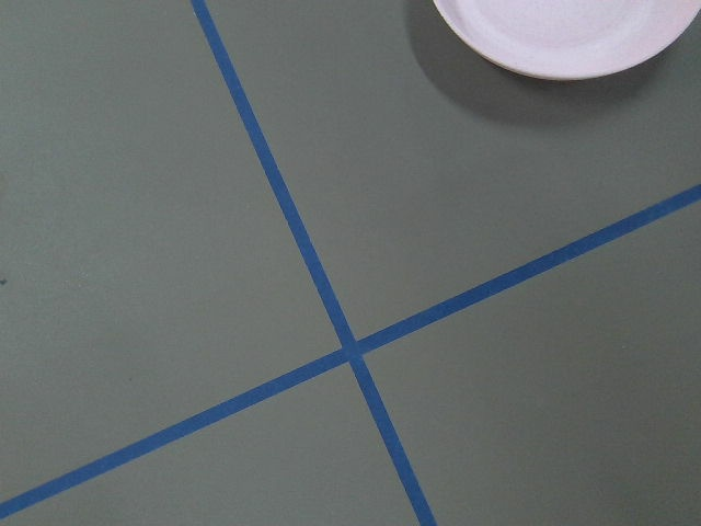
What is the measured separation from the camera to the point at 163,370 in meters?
0.363

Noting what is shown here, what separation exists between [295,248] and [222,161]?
0.283 ft

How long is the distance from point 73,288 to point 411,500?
0.284m

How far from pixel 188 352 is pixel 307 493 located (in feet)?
0.419

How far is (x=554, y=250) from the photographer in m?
0.353

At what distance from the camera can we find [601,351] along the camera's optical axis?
0.343m

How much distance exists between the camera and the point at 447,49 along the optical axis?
1.237 feet

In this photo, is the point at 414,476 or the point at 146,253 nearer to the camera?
the point at 414,476

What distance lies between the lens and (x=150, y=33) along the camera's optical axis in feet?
1.303

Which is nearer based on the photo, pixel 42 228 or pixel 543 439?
pixel 543 439

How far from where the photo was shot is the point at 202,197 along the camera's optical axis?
0.377 m

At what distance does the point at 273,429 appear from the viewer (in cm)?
35.2

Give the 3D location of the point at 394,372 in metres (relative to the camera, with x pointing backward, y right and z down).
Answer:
(-0.351, 0.031, 0.074)

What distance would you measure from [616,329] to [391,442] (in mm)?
170

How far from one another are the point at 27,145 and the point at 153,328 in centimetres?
17.8

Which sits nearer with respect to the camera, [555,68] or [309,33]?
[555,68]

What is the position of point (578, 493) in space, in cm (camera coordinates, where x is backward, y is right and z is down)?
(-33.3, 15.0, 15.0)

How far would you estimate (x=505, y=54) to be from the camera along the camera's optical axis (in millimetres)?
357

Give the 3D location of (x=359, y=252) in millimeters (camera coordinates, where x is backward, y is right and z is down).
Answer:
(-363, 7, -9)

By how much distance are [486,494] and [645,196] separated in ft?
0.759

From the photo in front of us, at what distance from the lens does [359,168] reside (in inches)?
14.60
